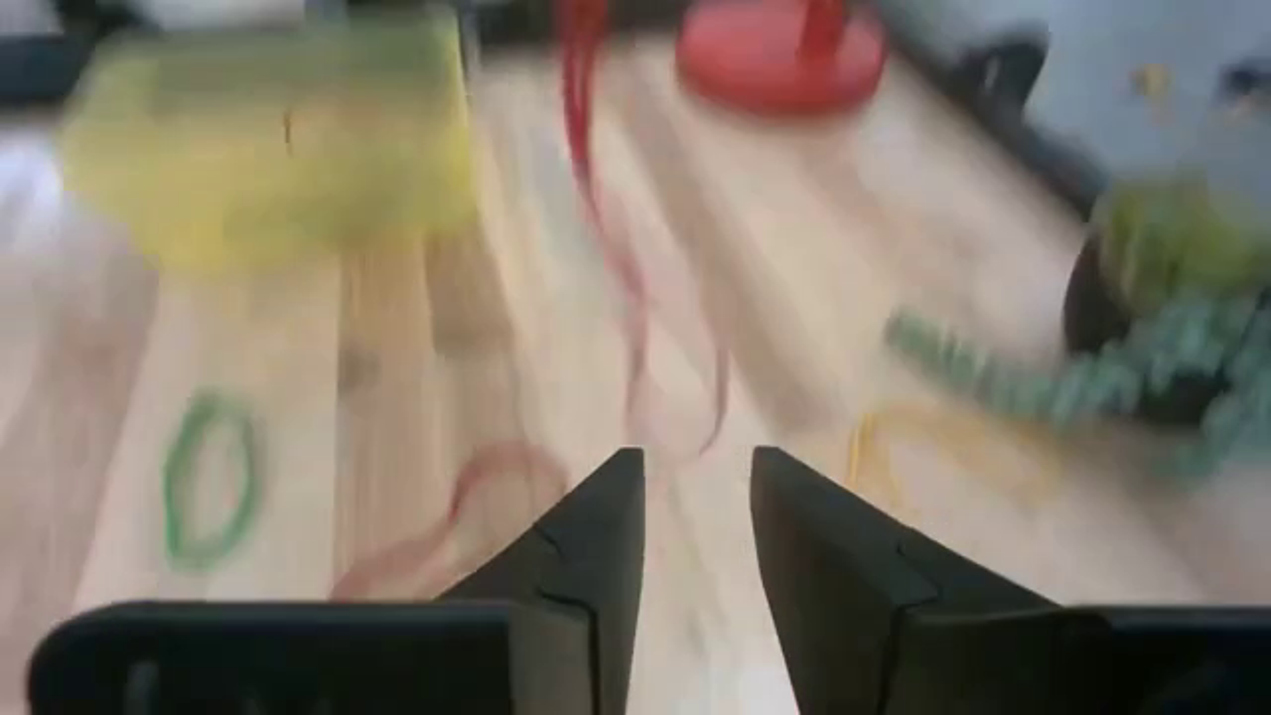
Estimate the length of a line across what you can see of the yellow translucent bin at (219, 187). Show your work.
True size: about 17.5 cm
Opposite edges: (64, 166), (466, 123)
Size in the image = sqrt((466 - 64)^2 + (166 - 123)^2) = 404 px
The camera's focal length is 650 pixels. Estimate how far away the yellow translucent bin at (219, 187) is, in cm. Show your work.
Distance from the camera = focal length * true size / size in the image = 650 * 17.5 / 404 = 28.2 cm
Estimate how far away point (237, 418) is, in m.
0.275
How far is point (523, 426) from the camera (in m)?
0.275
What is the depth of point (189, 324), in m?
0.309
